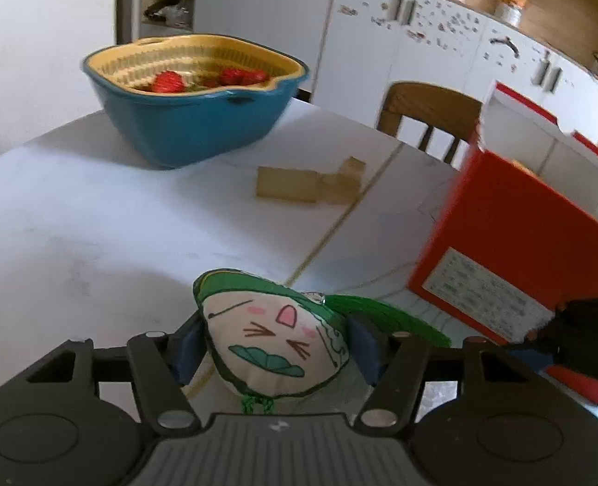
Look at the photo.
Prompt: Find the distance between the spot at (101, 431) and the camera. (in cm) Digits only.
Response: 5.0

Prompt: What's the camera depth reading for the spot at (383, 381), in cm? Digits only.
Response: 7.7

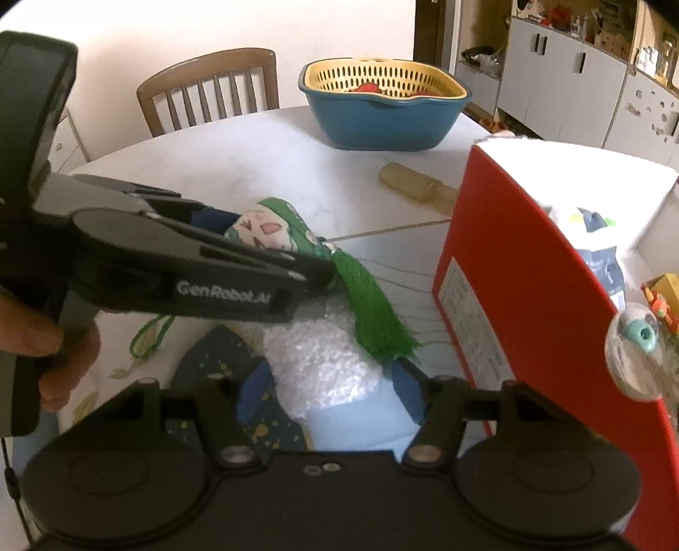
Prompt: Find the distance between the spot at (540, 258) and the camera. (in cm) Digits only.
Response: 9.5

Prompt: What's the camera depth reading for the spot at (194, 35), in cm? Digits only.
Response: 69.8

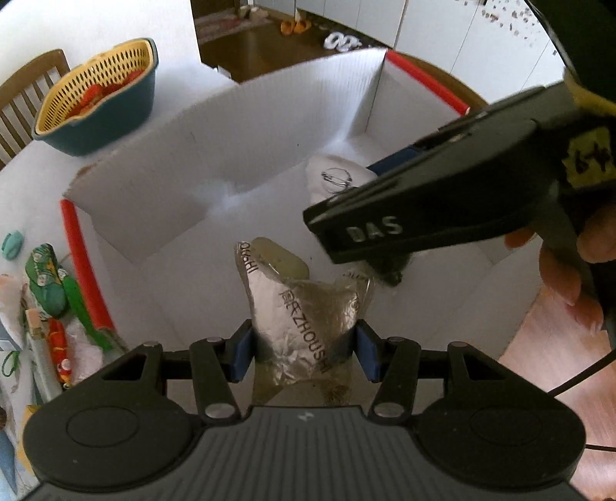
Prompt: Find the distance between the spot at (473, 214) and the camera. (in cm) Digits only.
Response: 6.5

Prompt: What's the camera depth reading for the spot at (492, 257), in cm? Digits only.
Response: 24.0

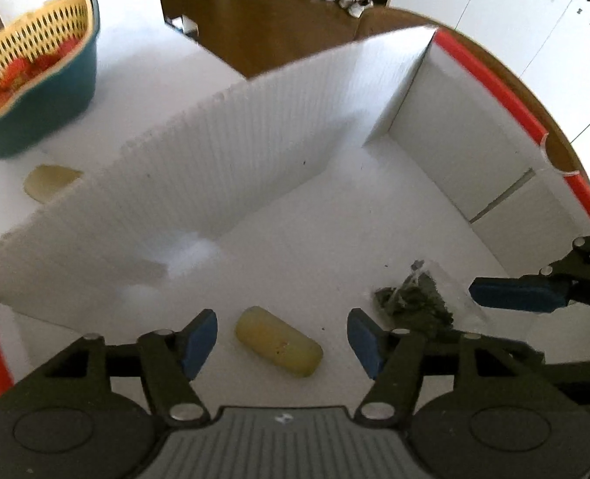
Prompt: Find the distance between the spot at (255, 115) and the camera. (in cm) Digits only.
Response: 13.7

Prompt: What's the camera depth reading for the spot at (528, 277), in cm? Digits only.
Response: 13.4

